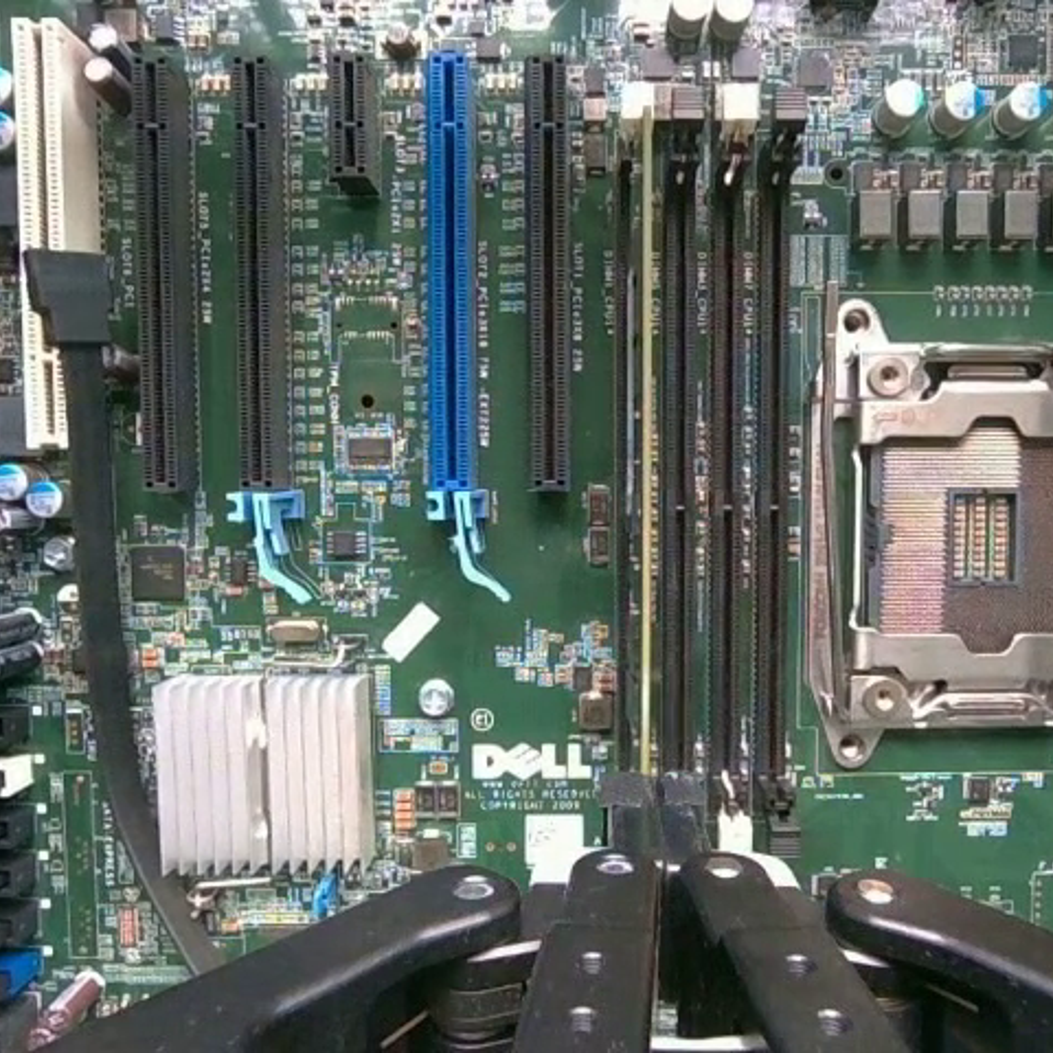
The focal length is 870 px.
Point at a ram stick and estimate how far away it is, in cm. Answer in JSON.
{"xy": [646, 439], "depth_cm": 18.5}
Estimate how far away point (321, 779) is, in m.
0.183
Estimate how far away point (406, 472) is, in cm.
19.0
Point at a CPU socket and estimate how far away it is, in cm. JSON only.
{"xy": [981, 536], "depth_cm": 19.0}
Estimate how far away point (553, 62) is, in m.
0.177
